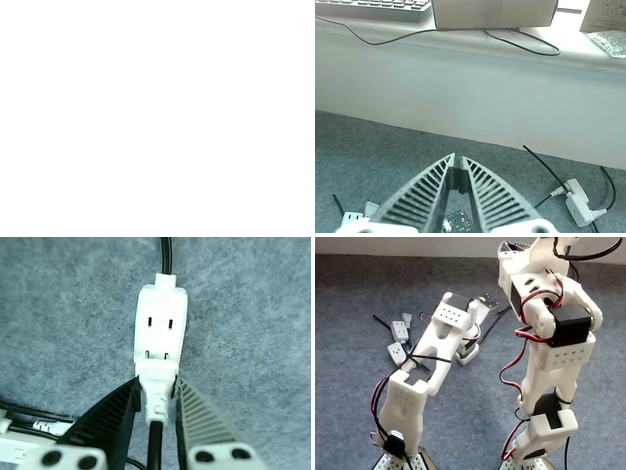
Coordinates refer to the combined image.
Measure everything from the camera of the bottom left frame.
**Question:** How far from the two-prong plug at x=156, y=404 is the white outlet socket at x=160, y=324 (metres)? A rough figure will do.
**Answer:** 0.05 metres.

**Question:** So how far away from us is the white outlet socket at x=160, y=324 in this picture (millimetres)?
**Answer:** 128 millimetres.

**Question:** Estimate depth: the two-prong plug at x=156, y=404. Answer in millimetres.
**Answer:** 119 millimetres.

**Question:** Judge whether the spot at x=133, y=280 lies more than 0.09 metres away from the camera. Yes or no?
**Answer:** Yes.

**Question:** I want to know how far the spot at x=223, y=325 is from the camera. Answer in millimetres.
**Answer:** 150 millimetres.

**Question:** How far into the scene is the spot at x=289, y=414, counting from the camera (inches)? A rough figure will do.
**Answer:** 7 inches.

